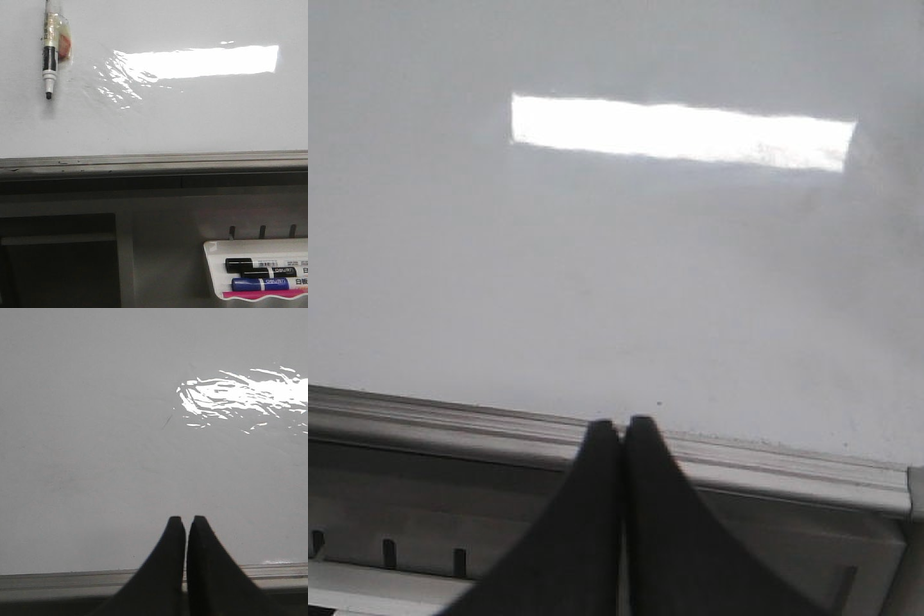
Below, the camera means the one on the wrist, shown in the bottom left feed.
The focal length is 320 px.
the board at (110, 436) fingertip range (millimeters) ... 178
